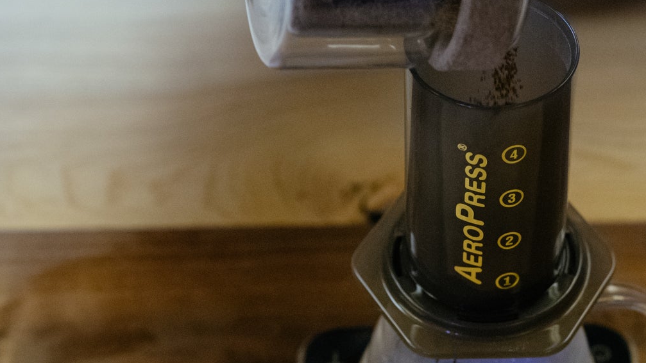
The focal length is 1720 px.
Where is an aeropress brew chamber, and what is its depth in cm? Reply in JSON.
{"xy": [489, 211], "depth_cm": 57.9}
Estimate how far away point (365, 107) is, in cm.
91.0
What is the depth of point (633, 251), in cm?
83.9
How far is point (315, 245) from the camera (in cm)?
84.0
